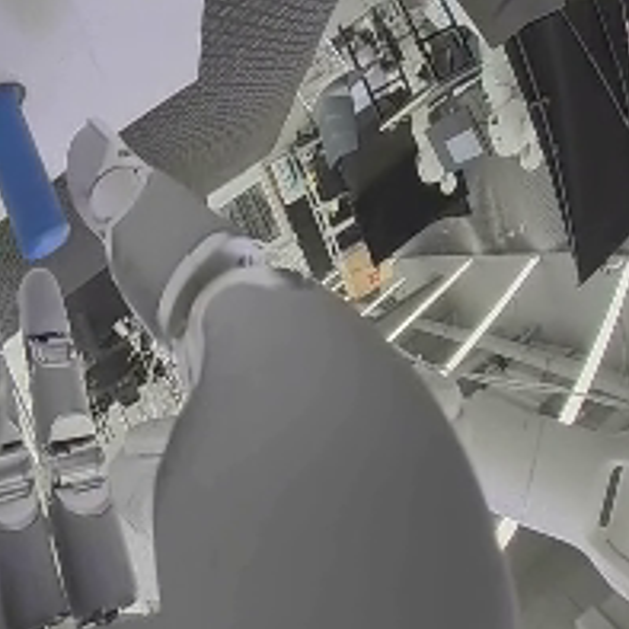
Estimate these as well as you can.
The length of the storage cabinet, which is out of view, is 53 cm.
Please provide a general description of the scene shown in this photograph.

The photograph shows a grey robotic hand in the foreground, with a blue cylindrical object near its fingertips at the left. Behind it is a tilted view of an indoor workspace containing dark panels, shelving and equipment. Bright strip lights are visible across the right side.

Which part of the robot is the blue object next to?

The robot's fingertips

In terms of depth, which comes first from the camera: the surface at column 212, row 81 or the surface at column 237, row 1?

That would be the surface at column 237, row 1.

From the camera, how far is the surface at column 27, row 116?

The camera is 12.4 cm from the surface at column 27, row 116.

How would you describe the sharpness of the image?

The image is somewhat soft, with little fine detail in the background.

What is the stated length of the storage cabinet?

53 cm

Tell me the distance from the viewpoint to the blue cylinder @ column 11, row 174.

Approximately 9.7 cm.

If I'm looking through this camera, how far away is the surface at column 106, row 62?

Approximately 14.0 cm.

